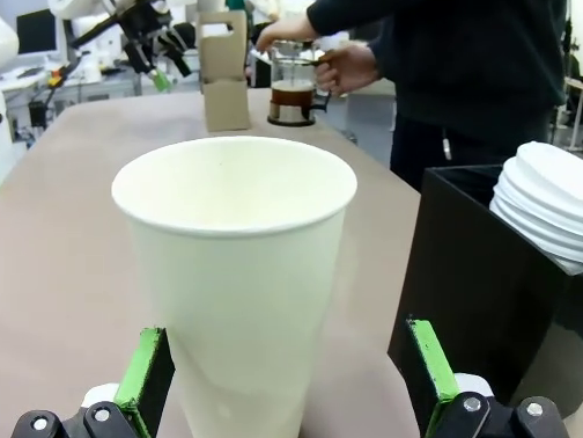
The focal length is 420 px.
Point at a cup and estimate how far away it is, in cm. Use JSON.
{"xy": [236, 287], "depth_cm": 12.6}
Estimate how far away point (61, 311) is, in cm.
32.6
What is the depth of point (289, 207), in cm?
19.4
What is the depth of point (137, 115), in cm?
90.6
